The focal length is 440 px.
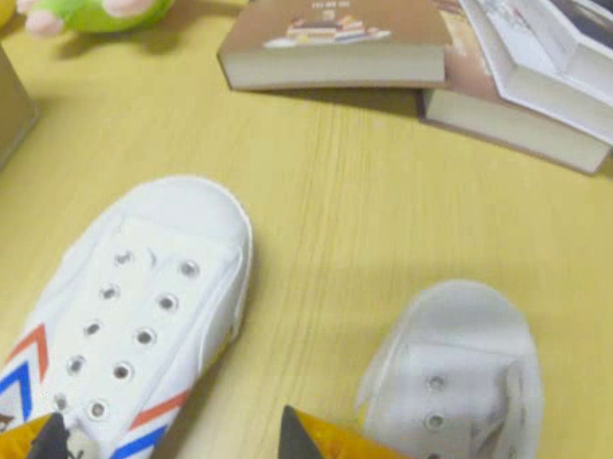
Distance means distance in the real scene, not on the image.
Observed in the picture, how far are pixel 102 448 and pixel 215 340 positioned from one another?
6.8cm

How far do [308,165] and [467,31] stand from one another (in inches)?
9.92

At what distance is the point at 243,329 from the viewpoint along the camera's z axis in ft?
0.707

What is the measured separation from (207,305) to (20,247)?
0.470ft

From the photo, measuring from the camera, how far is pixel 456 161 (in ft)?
0.967

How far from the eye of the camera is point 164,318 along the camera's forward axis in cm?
16.3

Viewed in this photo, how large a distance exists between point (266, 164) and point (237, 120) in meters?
0.051

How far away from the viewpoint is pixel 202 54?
34.8cm

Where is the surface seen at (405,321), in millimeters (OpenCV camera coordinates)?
(45, 44, 185)

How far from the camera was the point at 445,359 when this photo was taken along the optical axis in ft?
0.563

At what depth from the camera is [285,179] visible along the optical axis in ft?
0.892

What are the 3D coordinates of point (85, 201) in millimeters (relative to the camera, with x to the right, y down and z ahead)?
(-136, -21, 249)

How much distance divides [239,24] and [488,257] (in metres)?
0.269

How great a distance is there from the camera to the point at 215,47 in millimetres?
355

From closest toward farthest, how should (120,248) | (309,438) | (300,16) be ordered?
(309,438) → (120,248) → (300,16)

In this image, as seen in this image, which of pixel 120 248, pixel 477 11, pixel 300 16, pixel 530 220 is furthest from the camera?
pixel 477 11

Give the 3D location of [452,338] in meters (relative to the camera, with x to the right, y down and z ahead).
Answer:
(0.065, 0.051, 0.177)

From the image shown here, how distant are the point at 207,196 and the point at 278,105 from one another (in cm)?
14.0

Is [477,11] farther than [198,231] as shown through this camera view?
Yes

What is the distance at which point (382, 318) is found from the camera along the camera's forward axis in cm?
22.6

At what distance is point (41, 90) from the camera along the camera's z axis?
1.034 ft

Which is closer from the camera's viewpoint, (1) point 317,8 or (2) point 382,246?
(2) point 382,246

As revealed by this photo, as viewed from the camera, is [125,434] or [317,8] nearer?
[125,434]
